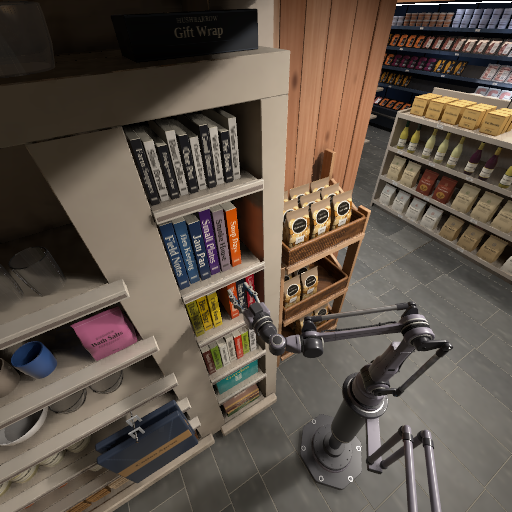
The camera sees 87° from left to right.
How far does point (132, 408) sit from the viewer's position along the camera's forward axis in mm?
1007

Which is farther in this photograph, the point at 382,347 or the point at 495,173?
the point at 495,173

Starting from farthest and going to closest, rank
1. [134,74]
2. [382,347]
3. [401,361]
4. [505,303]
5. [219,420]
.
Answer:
[505,303], [382,347], [219,420], [401,361], [134,74]

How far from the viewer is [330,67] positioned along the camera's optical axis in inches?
50.84

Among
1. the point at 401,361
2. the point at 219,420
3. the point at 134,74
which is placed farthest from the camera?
the point at 219,420

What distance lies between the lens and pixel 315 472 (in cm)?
155.4

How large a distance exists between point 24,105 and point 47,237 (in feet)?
1.774

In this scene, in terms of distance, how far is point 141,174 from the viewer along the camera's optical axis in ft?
2.002

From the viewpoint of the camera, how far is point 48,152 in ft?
1.581

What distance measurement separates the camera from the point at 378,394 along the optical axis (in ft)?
3.043

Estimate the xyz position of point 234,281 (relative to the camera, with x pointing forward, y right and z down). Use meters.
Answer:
(0.940, -0.075, 0.089)

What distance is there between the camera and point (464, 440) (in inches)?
66.20

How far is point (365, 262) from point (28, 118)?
2868 millimetres

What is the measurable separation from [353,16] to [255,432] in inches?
91.20

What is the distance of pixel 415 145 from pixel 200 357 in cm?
305.0

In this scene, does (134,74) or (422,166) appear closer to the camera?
(134,74)

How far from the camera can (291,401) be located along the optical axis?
6.164 ft

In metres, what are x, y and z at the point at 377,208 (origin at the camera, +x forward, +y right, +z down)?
(3.585, 1.610, -0.630)

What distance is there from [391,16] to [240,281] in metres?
1.457

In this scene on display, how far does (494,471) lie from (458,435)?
210mm

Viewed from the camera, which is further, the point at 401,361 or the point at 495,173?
the point at 495,173

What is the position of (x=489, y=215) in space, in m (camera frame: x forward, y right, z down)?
(2.508, 2.165, -0.376)

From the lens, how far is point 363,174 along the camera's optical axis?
14.105 ft
